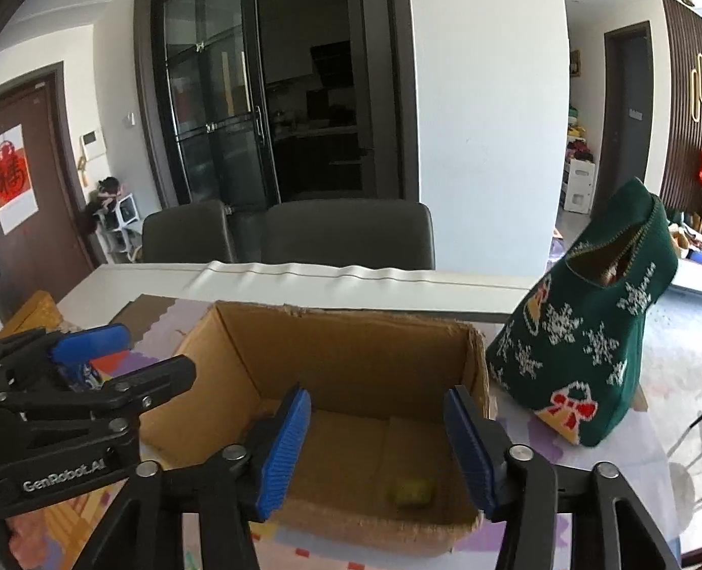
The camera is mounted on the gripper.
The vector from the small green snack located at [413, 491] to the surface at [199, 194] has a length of 197 centimeters.
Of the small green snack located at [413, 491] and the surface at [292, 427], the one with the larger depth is the small green snack located at [413, 491].
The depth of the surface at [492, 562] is 17 centimeters.
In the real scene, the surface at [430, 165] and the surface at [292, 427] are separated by 124 centimeters, point to point.
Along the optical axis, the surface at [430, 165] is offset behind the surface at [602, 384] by 97 centimeters.
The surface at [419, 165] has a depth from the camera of 118 centimeters.
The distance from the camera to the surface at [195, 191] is 174 centimeters.
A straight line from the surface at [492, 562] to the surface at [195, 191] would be 209 centimeters long.
